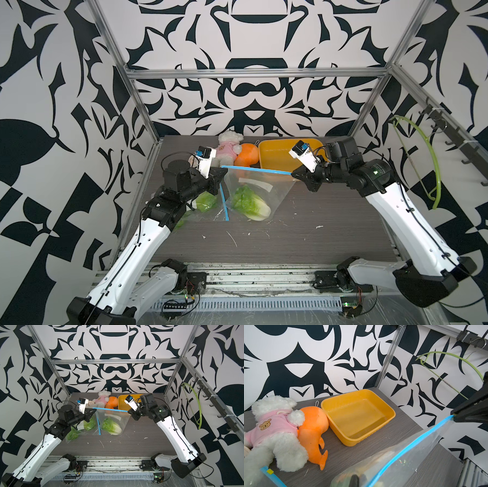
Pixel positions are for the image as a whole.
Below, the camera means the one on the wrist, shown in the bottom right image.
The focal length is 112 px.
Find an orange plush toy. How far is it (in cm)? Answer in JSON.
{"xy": [313, 429], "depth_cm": 38.6}
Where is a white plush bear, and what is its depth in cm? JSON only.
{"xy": [274, 433], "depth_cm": 31.8}
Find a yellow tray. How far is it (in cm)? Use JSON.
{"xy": [356, 416], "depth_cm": 59.5}
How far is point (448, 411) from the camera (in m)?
0.64
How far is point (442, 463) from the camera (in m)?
0.56
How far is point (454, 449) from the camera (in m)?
0.67
